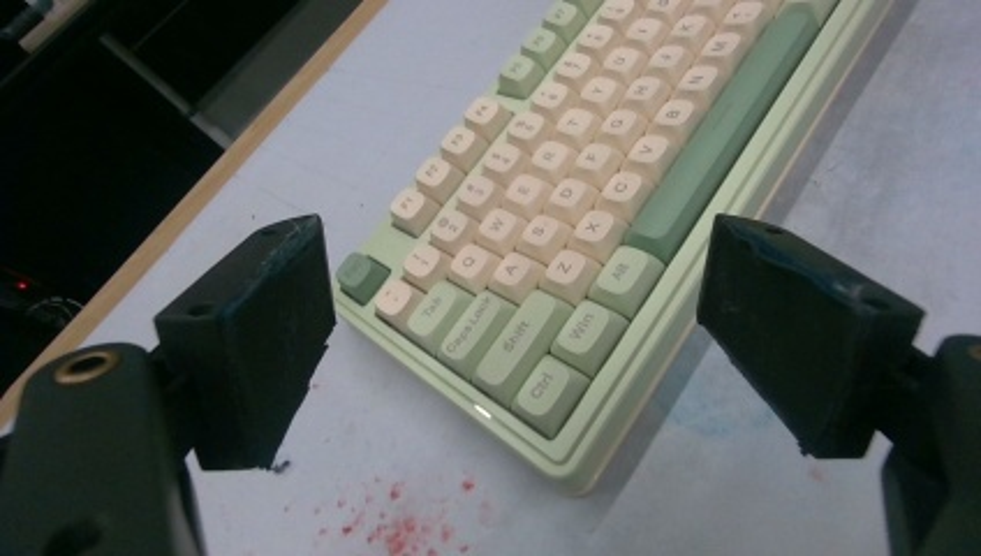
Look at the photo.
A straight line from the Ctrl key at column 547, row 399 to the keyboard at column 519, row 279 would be 2 inches long.
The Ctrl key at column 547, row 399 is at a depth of 6 inches.
